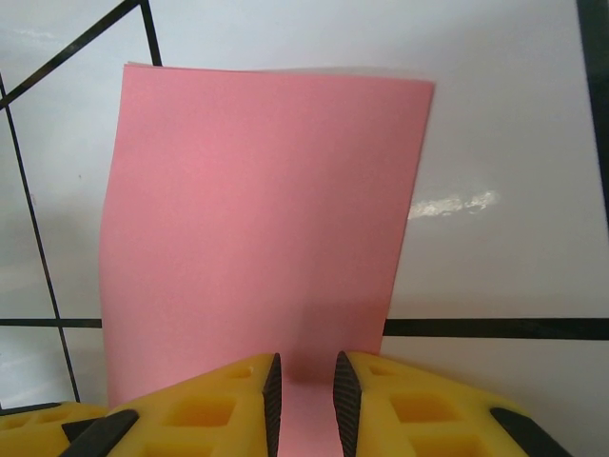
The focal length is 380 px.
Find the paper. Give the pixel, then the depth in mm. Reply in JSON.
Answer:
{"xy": [258, 210], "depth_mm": 98}

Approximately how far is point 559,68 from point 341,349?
7.2 cm

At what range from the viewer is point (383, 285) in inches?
3.28

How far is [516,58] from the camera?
6.4cm

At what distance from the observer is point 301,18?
0.084 meters

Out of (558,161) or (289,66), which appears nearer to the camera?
(558,161)

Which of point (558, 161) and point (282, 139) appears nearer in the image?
point (558, 161)

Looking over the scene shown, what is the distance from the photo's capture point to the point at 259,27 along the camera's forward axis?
0.090 meters

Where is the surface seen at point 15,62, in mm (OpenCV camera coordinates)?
(-118, -69, 152)

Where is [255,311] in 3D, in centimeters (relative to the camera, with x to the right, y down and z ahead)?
(-1.4, 2.2, 10.5)

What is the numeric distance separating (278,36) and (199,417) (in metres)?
0.084

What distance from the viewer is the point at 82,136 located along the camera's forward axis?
136 millimetres

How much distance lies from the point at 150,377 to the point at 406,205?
0.373ft

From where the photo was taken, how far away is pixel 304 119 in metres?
0.087

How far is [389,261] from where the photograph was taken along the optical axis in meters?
0.082

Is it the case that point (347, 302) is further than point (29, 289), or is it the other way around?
point (29, 289)

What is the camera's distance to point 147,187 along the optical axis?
121mm

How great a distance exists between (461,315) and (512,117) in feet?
0.126
